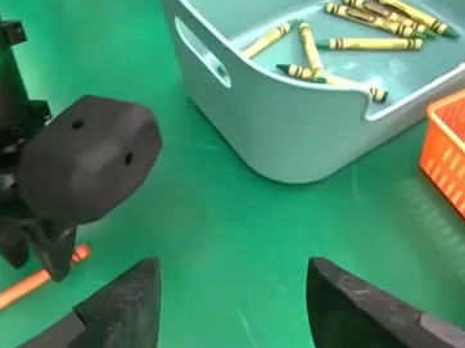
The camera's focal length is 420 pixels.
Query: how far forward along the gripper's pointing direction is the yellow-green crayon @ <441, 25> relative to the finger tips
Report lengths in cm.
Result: 29.8 cm.
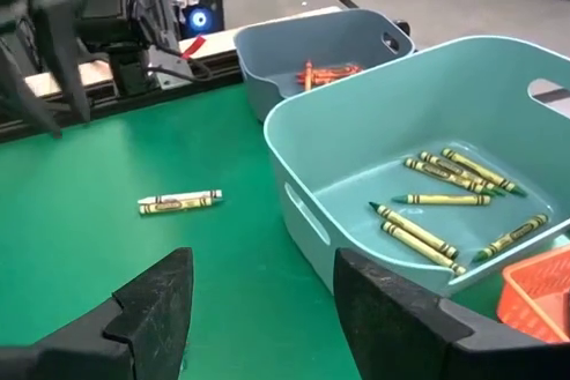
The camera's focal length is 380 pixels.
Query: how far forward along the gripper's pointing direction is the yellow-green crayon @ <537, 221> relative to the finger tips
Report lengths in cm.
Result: 22.3 cm.
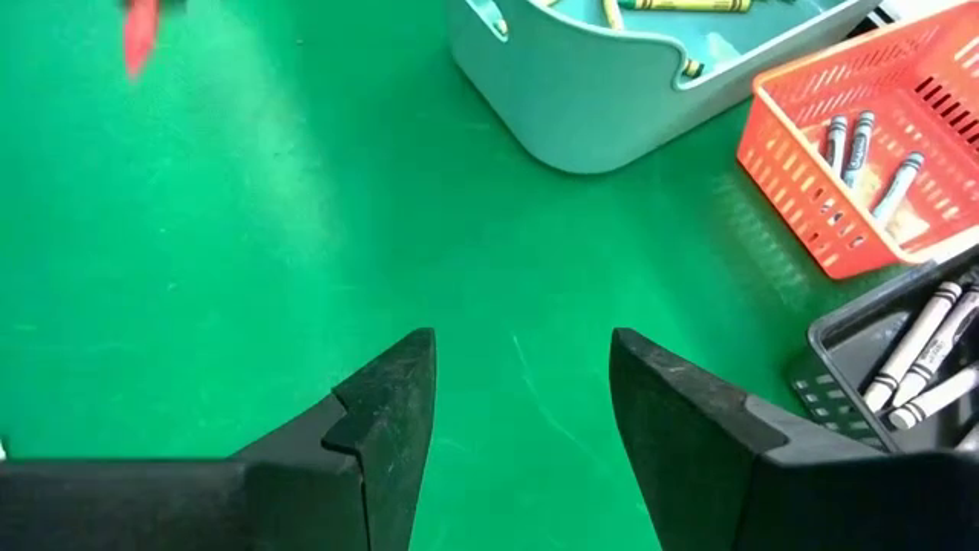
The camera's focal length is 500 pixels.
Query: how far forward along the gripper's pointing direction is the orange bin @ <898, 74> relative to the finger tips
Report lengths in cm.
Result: 22.5 cm.
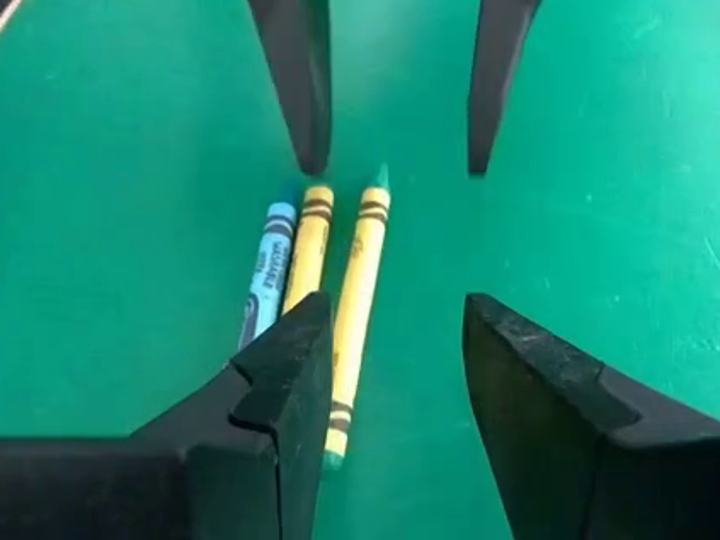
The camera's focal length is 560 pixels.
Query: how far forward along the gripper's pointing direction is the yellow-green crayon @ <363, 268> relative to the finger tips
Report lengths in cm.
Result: 4.3 cm.
